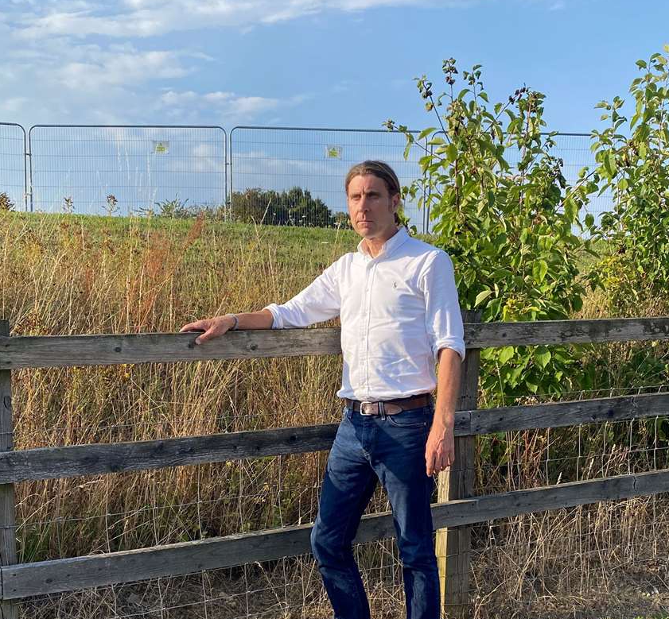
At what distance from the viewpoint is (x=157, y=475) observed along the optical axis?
417 cm

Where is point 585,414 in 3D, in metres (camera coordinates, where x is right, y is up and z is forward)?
(1.37, -0.58, 4.09)

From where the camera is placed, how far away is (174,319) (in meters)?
5.53

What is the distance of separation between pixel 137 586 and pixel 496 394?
7.75 feet

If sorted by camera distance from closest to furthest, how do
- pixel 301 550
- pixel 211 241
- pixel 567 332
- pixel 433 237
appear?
pixel 301 550 → pixel 567 332 → pixel 433 237 → pixel 211 241

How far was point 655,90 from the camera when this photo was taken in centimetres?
526

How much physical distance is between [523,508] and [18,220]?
542 centimetres

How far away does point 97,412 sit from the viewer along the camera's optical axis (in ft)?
14.9

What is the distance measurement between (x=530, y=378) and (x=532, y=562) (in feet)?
3.46

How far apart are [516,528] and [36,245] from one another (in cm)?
441

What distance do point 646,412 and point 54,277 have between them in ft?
13.7

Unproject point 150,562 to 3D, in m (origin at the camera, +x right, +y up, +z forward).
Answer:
(-0.76, -1.04, 3.07)

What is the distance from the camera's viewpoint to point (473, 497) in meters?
3.79

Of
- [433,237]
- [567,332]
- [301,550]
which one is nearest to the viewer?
[301,550]

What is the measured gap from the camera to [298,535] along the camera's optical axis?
3.39 meters

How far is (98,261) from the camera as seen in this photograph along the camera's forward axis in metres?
6.25

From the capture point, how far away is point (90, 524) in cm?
411

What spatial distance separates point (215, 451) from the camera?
3.24 metres

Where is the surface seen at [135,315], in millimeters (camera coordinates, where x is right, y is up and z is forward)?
(-1413, -42, 5387)

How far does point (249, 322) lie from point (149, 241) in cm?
365

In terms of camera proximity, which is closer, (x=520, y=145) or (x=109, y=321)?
(x=520, y=145)

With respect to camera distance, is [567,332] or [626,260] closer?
[567,332]

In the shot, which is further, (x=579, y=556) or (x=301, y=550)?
(x=579, y=556)
